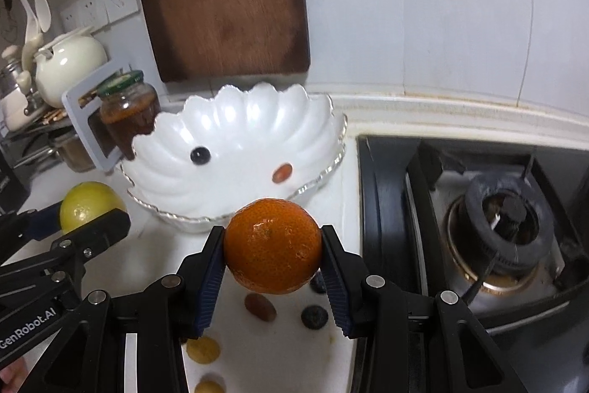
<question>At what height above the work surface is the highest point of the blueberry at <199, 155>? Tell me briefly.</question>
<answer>Its top is 3.1 centimeters up.</answer>
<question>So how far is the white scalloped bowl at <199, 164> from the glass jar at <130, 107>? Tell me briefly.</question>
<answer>Estimated: 13.7 centimeters.</answer>
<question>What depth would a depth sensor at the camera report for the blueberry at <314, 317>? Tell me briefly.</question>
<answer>17.7 centimeters from the camera.</answer>
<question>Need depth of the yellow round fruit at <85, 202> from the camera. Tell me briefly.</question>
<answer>Maybe 12.2 centimeters.</answer>
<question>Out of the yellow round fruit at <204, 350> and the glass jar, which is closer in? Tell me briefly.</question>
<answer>The yellow round fruit, it seems.</answer>
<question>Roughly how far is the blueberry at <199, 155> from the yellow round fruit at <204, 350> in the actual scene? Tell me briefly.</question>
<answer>Estimated: 25.2 centimeters.</answer>
